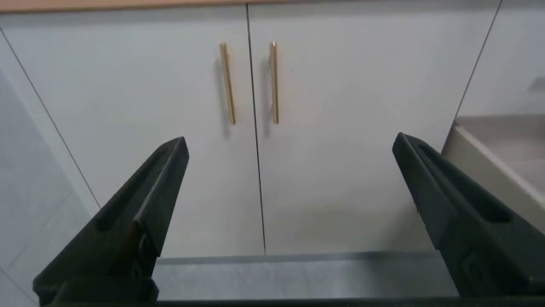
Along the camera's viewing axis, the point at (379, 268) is 87.9 cm out.
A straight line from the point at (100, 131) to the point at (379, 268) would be 86.2 cm long.
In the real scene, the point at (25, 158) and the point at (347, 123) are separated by 63.8 cm, point to point.
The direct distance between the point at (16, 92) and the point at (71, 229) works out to 31.6 cm.
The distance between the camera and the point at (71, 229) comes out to 63.6 cm.
